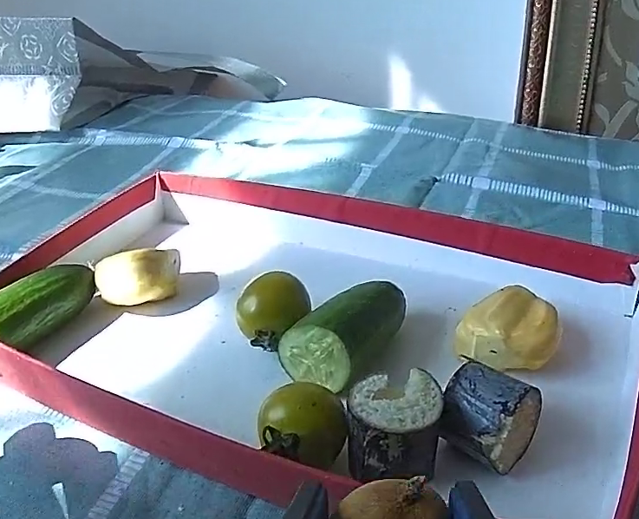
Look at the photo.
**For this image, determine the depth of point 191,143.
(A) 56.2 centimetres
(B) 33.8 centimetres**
A

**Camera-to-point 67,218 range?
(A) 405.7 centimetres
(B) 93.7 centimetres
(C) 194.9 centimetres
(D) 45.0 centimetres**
D

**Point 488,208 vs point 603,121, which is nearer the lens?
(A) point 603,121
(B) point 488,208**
B

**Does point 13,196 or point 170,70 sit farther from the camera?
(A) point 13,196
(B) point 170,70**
B

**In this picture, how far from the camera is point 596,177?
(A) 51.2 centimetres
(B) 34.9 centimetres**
A

